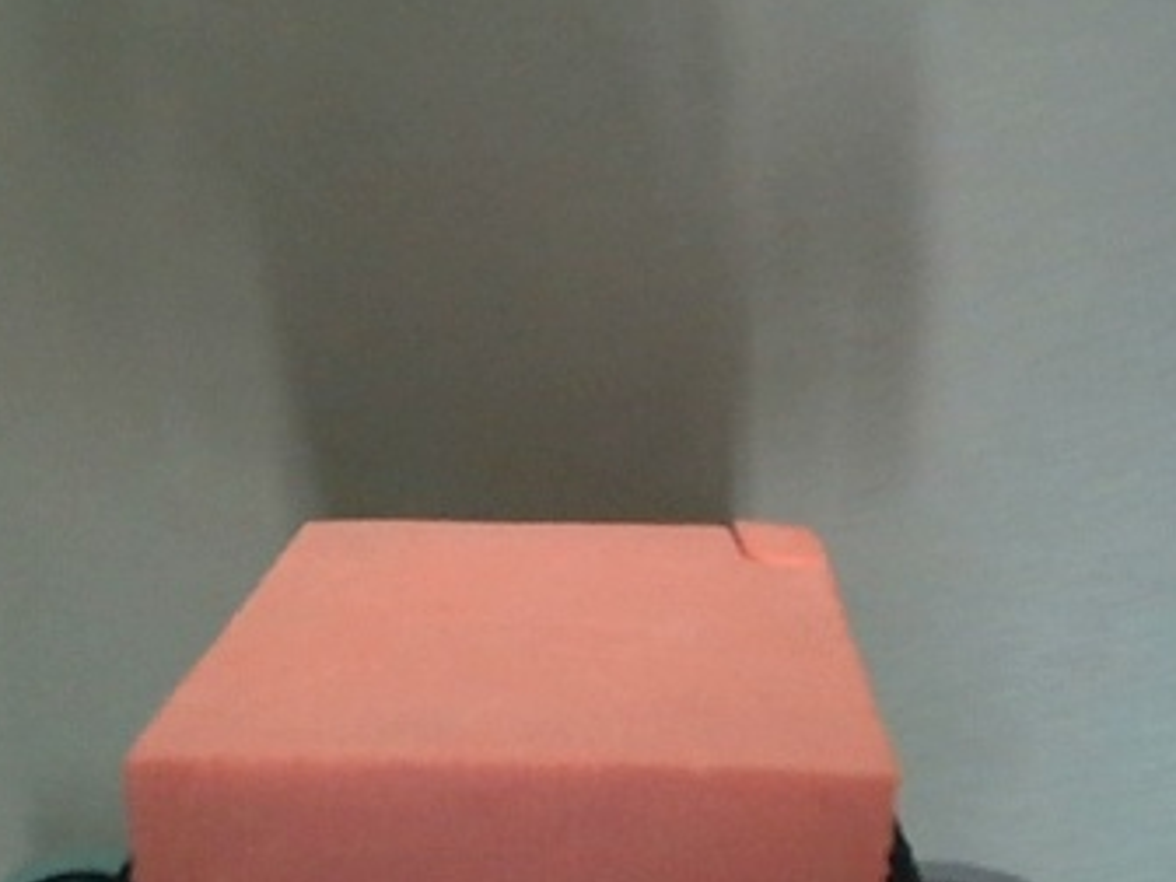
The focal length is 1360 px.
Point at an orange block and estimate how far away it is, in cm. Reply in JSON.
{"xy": [519, 810], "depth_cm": 10.6}
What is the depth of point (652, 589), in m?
0.14
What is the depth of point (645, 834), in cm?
10.6
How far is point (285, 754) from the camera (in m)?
0.11
